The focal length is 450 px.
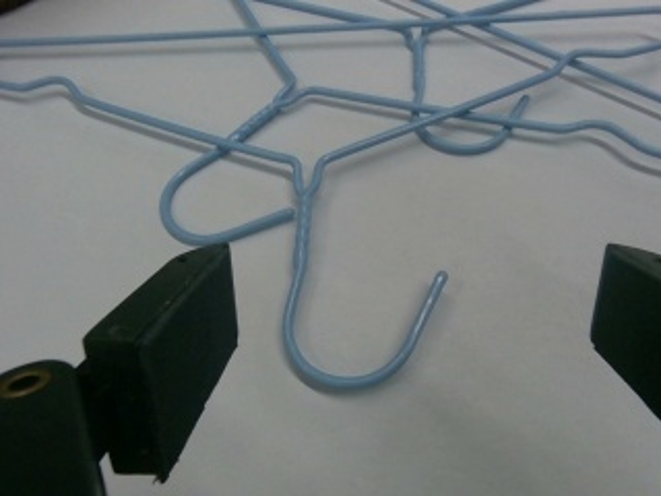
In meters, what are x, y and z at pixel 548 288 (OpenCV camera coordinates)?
(0.085, 0.016, 0.167)

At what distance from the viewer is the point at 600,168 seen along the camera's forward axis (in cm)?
19.5

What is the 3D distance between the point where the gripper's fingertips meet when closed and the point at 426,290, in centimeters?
6.5

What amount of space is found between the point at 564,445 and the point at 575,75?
191 mm

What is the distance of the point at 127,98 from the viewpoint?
0.25 metres

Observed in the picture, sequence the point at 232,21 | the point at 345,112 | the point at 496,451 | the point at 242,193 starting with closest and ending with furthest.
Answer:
the point at 496,451 < the point at 242,193 < the point at 345,112 < the point at 232,21

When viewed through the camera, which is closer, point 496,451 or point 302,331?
point 496,451

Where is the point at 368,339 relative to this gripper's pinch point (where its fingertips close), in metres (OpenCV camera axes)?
(-0.005, 0.027, 0.054)

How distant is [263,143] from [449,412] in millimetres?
149

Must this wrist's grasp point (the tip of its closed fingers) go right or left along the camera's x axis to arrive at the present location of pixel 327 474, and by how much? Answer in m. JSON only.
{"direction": "left", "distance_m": 0.020}

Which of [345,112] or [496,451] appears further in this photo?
[345,112]

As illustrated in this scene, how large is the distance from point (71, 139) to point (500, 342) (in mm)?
226

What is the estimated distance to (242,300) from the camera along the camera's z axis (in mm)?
179

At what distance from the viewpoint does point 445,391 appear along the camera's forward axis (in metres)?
0.15

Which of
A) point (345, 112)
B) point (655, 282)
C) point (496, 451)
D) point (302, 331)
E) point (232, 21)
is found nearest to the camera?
point (655, 282)

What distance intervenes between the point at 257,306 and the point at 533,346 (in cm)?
10.4

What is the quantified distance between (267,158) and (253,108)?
38 mm

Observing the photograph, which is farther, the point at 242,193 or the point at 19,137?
the point at 19,137

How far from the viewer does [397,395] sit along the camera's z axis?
153mm

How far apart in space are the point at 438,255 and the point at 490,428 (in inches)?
2.68

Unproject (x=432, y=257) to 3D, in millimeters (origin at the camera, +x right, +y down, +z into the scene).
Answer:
(42, 4, 180)

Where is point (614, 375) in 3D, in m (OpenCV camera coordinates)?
(0.099, 0.044, 0.147)

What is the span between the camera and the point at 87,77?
0.862 ft

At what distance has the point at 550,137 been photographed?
20.8 centimetres

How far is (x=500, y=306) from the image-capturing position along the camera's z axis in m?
0.17

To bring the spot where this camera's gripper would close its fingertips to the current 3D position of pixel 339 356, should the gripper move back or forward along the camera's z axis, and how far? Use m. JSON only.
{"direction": "forward", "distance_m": 0.051}

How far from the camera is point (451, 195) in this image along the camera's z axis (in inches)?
7.71
